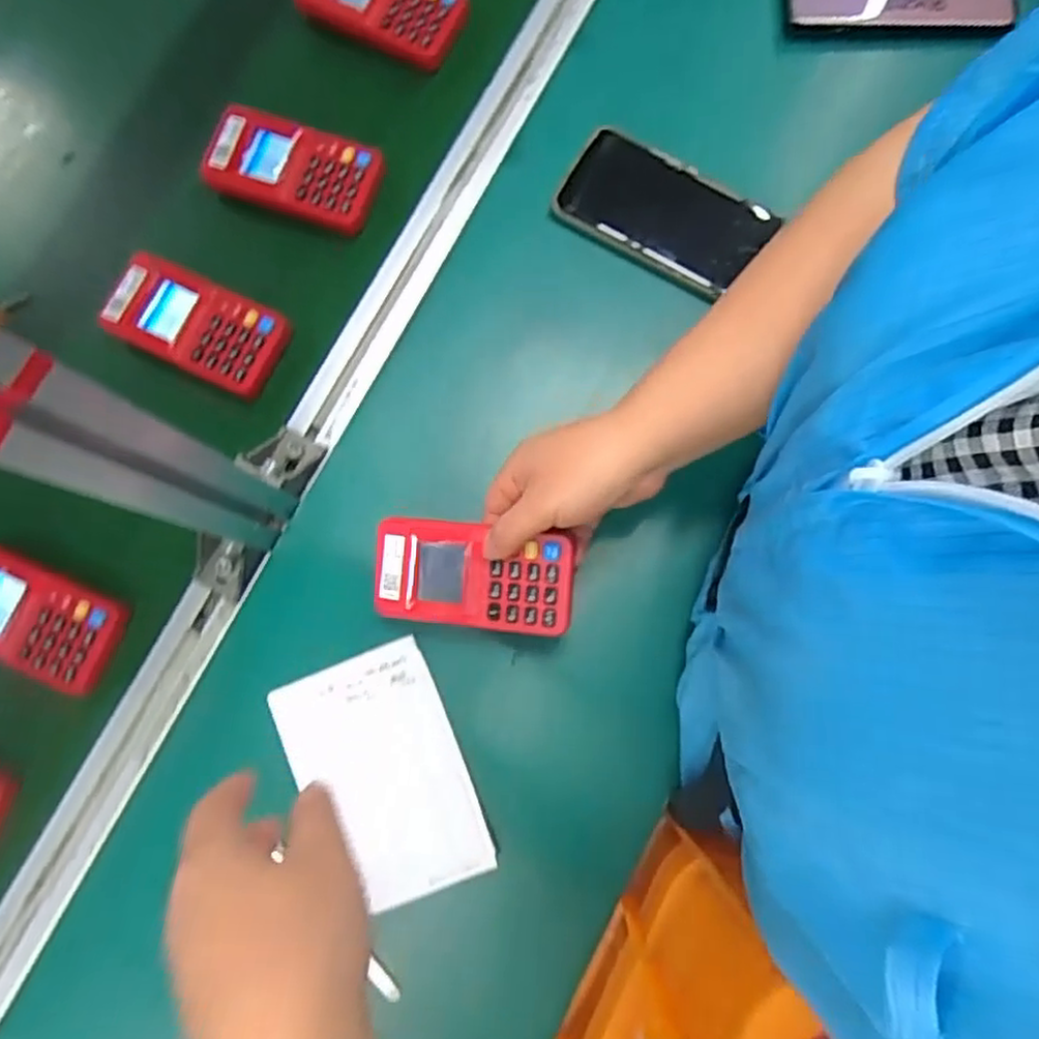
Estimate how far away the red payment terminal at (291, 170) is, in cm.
52.9
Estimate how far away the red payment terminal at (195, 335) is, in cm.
51.3
